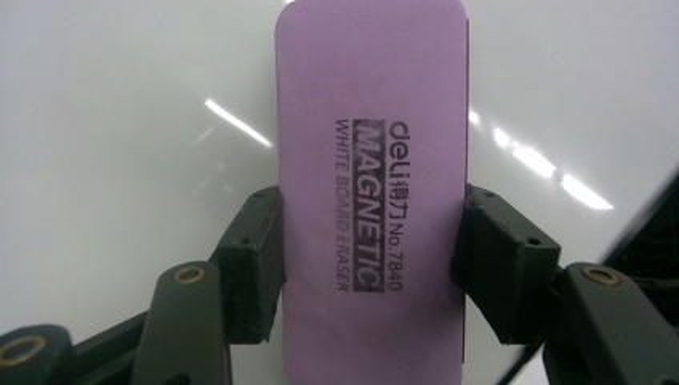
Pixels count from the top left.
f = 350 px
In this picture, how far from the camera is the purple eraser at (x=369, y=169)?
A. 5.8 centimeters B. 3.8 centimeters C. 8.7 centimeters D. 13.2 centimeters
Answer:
C
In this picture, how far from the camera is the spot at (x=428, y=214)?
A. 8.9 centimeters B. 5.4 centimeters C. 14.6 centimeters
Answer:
A
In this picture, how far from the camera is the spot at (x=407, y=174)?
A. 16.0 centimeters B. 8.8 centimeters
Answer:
B
